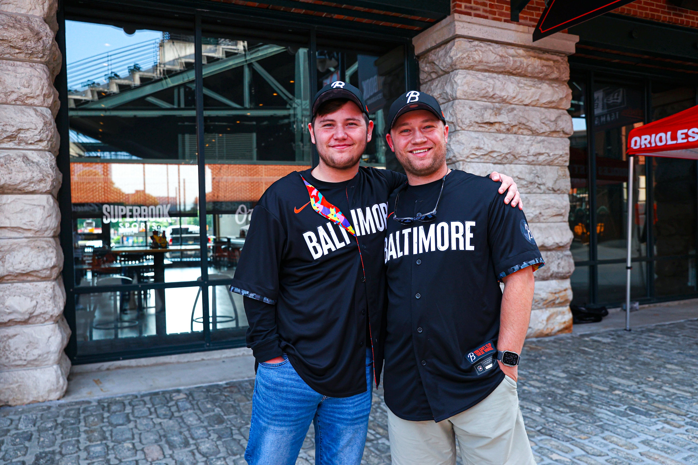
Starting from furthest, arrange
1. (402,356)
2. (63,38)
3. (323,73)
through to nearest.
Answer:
(323,73), (63,38), (402,356)

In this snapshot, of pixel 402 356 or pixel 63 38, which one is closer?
pixel 402 356

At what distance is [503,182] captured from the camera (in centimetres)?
221

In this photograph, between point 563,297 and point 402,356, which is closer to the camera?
point 402,356

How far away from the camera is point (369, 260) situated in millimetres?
2232

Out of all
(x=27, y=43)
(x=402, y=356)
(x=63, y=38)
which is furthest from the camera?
(x=63, y=38)

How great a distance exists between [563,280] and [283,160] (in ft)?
13.5

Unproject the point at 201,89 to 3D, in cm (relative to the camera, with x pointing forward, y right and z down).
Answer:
(603, -179, -174)

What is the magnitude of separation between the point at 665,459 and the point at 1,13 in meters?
6.32

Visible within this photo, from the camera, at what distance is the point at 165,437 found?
374 centimetres

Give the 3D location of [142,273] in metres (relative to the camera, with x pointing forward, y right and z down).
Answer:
(5.92, -2.47, 0.49)

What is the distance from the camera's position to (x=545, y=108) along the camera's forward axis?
21.6ft

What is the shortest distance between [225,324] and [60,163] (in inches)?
103

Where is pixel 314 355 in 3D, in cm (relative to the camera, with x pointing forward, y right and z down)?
(214, -15, 53)

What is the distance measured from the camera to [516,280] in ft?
6.63

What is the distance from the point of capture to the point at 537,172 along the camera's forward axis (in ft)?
21.4

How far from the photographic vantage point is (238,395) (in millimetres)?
4652

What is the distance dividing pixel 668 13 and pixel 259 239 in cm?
833

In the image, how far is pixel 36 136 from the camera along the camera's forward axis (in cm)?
452

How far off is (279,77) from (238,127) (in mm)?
862

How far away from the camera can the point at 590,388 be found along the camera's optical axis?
4684mm

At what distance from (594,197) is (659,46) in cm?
243

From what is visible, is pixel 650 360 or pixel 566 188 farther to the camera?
pixel 566 188
